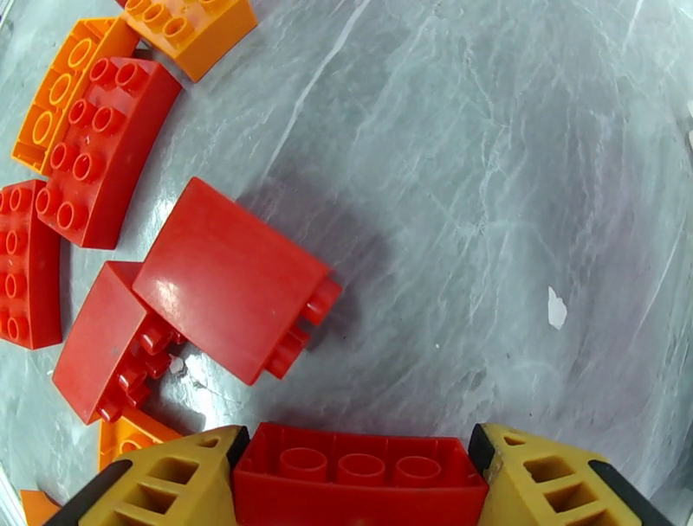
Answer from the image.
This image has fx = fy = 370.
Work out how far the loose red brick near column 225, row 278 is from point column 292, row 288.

1.5 centimeters

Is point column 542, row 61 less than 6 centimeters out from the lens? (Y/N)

N

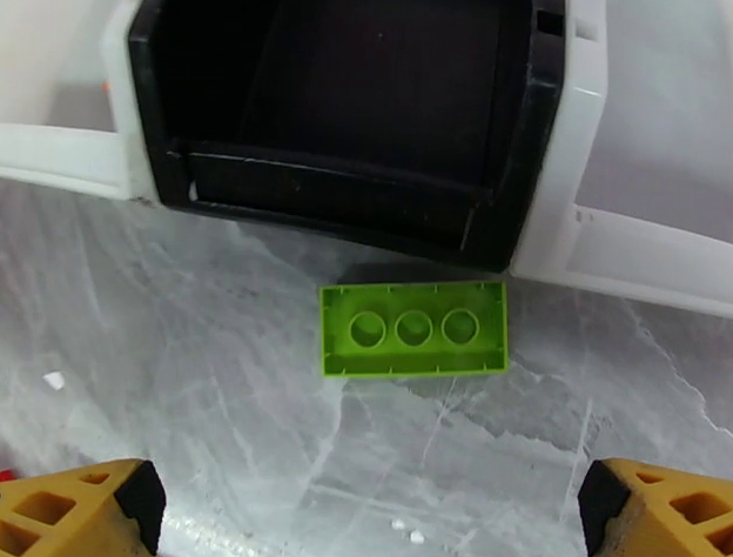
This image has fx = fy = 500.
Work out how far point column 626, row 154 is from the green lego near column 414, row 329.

11.0 centimeters

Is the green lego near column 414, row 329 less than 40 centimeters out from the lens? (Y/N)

Y

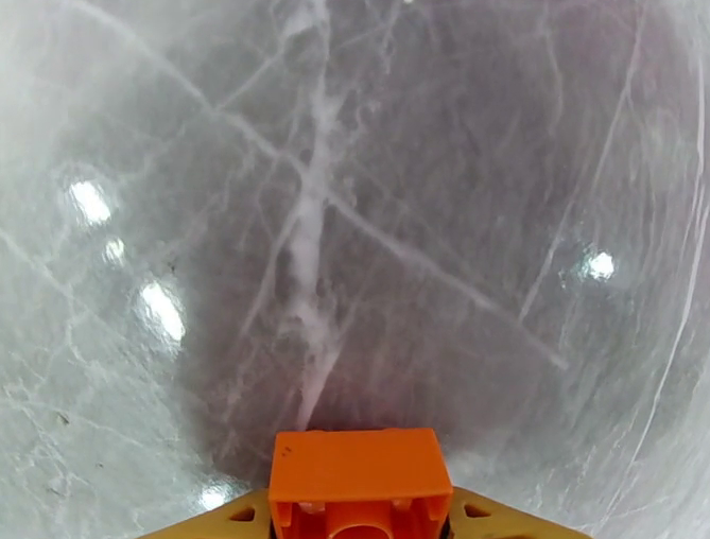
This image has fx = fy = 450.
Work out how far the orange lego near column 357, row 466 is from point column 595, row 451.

7.9 centimeters

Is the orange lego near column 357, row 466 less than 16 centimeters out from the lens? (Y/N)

Y

